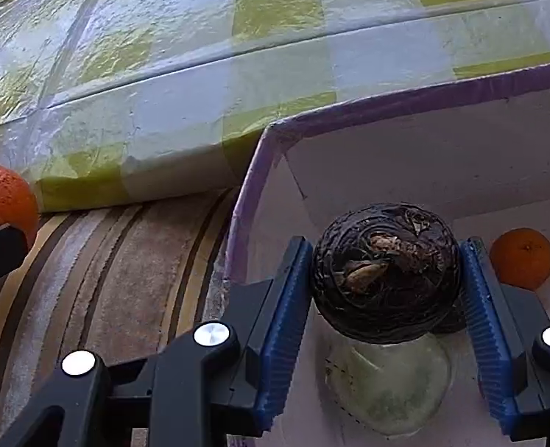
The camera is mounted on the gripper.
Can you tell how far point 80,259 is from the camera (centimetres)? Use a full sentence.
The depth of point 80,259 is 20.4 centimetres.
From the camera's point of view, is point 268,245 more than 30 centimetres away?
no
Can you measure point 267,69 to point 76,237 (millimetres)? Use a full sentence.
As the crow flies, point 267,69 to point 76,237 is 132 millimetres.
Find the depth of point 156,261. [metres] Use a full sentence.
Looking through the camera, point 156,261 is about 0.206 metres away.
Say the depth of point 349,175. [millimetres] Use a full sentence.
Seen from the camera, point 349,175 lies at a depth of 226 millimetres.
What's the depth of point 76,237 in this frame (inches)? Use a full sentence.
Along the camera's viewing axis, point 76,237 is 8.5 inches out.
